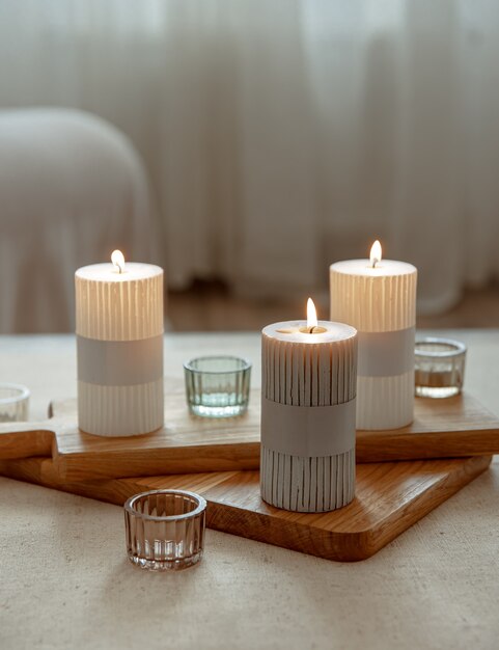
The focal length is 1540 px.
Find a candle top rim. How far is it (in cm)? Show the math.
Position in the image: (306, 337)
Edge pixels: (261, 331), (356, 332)
Size in pixels = √((356 − 261)² + (332 − 331)²) = 95 px
Physical size ≈ 6.3 cm
Distance from the camera = focal length × physical size / size in pixels = 1540 × 6.3 / 95 = 102.1 cm
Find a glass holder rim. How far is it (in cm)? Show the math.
Position in the image: (166, 517)
Edge pixels: (123, 506), (206, 504)
Size in pixels = √((206 − 123)² + (506 − 504)²) = 83 px
Physical size ≈ 5.4 cm
Distance from the camera = focal length × physical size / size in pixels = 1540 × 5.4 / 83 = 100.2 cm
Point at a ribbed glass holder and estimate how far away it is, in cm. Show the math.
Position in the image: (165, 530)
Edge pixels: (131, 562), (201, 496)
Size in pixels = √((201 − 131)² + (562 − 496)²) = 96 px
Physical size ≈ 6.2 cm
Distance from the camera = focal length × physical size / size in pixels = 1540 × 6.2 / 96 = 99.5 cm
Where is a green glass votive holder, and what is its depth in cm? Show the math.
Position in the image: (217, 385)
Edge pixels: (186, 386), (249, 384)
Size in pixels = √((249 − 186)² + (386 − 384)²) = 63 px
Physical size ≈ 4.9 cm
Distance from the camera = focal length × physical size / size in pixels = 1540 × 4.9 / 63 = 119.8 cm
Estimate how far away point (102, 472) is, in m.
1.093
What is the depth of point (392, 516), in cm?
103.5
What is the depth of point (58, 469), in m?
1.102
